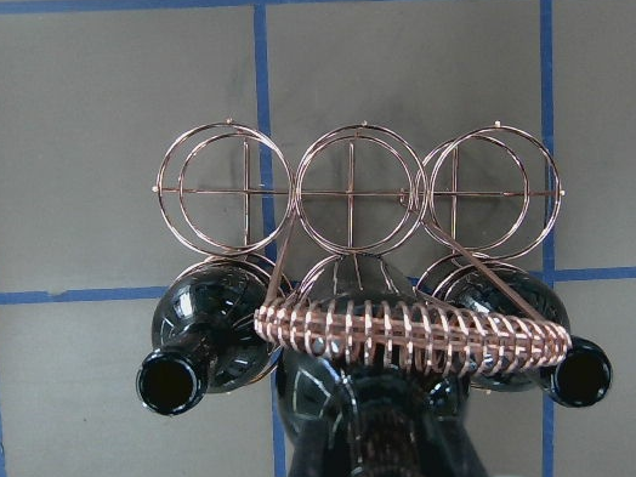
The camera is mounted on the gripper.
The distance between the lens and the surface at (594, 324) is 18.8 inches.
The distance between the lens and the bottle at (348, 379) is 6.6 inches.
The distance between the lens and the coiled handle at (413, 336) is 6.2 inches.
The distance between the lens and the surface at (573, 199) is 18.5 inches.
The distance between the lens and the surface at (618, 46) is 18.0 inches.
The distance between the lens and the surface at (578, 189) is 18.5 inches.
